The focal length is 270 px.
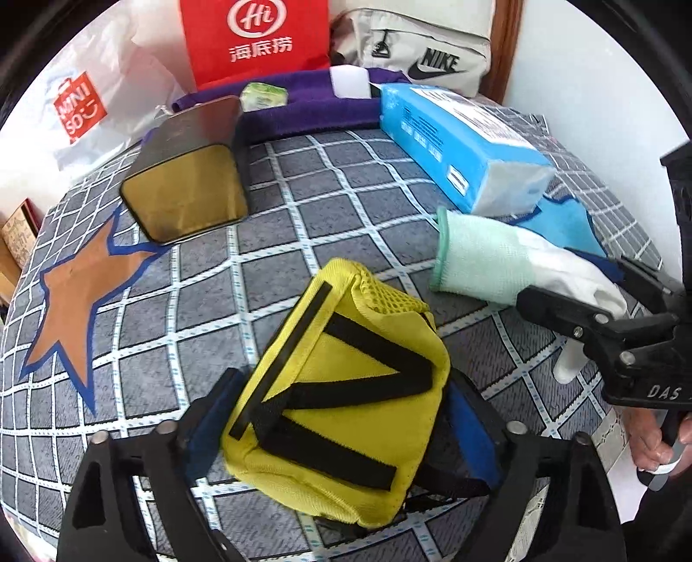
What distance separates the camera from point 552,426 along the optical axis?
0.320 feet

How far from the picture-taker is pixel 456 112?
0.158m

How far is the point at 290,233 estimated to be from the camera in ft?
0.523

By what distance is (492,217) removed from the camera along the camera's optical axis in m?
0.174

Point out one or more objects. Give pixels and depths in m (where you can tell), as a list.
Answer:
- Miniso plastic bag (78, 108)
- purple towel (312, 113): 0.213 m
- glove (498, 264): 0.120 m

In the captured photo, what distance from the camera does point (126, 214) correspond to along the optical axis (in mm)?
176

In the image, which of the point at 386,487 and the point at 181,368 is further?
the point at 181,368

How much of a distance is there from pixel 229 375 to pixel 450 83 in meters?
0.584

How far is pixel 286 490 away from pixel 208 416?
0.037 meters

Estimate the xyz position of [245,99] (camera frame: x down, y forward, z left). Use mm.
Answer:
(-229, 224, 110)

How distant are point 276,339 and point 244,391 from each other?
0.026m

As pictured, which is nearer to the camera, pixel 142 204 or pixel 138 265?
pixel 142 204

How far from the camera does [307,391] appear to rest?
0.312ft

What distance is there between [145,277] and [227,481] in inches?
5.32

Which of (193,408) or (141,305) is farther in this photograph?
(141,305)

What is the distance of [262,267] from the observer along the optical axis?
145 millimetres

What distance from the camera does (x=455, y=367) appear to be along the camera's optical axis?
0.119m

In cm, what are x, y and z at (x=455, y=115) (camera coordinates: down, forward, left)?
(-14.2, 15.4, -8.8)
